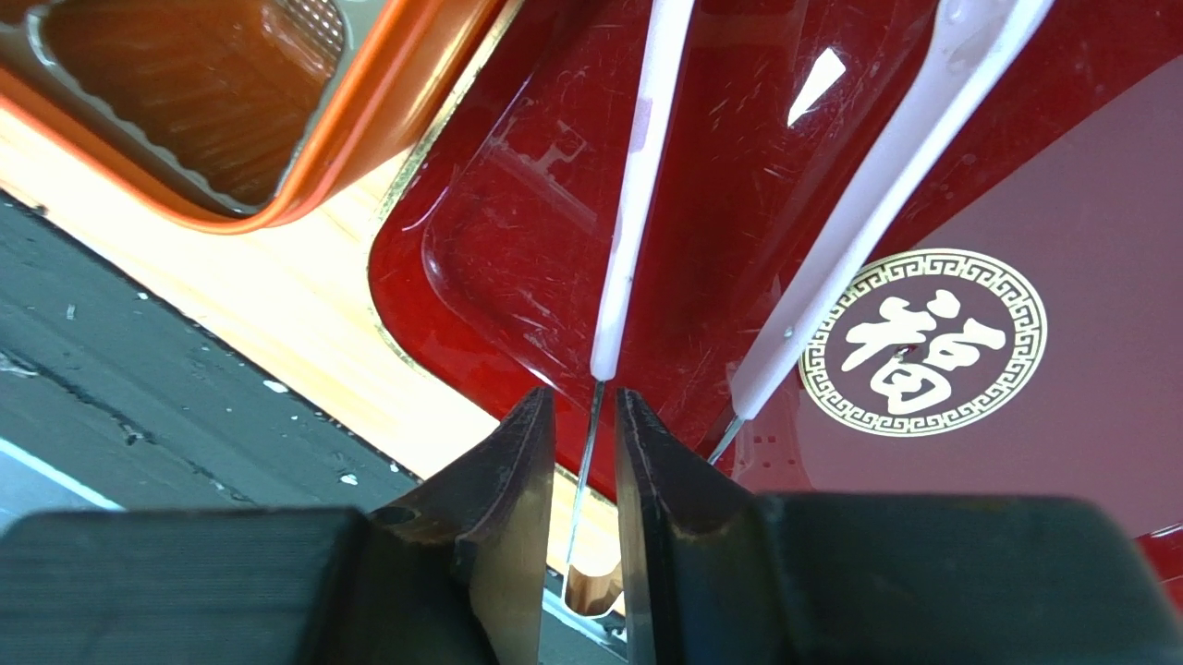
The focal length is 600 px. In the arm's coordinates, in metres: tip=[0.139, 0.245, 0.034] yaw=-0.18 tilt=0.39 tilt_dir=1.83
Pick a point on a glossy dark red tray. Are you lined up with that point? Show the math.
Glossy dark red tray: pixel (1049, 195)
Going straight down, the gripper lands at: (594, 356)
Offset right in the picture ≈ 0.096 m
Offset up in the picture ≈ 0.051 m
Picture right, in the arm's axes = (cos(yaw), sin(yaw)) = (cos(-0.18), sin(-0.18)) = (0.984, -0.179)
Picture up, in the arm's axes = (-sin(yaw), cos(yaw)) = (0.179, 0.984)
Move = offset right × picture right + offset up × picture up = 0.096 × (0.984, -0.179) + 0.051 × (0.179, 0.984) = (0.104, 0.033) m
Target = tip + move = (0.139, 0.245) + (0.104, 0.033) = (0.243, 0.278) m
Length of the move = √(0.104² + 0.033²) = 0.109 m
Lined up (within 0.02 m)? 0.109 ≥ 0.02, so no
